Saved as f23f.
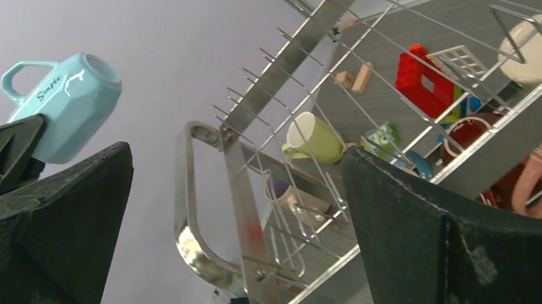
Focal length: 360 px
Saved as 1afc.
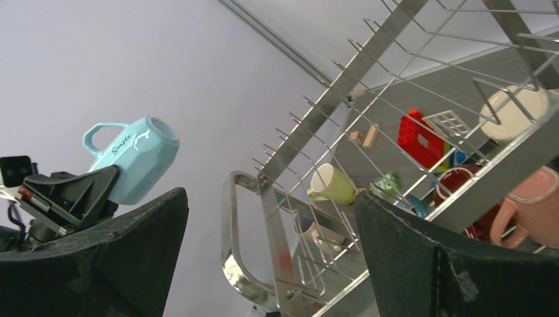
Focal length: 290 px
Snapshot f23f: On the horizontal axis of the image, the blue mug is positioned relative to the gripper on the left.
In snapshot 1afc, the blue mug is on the left.
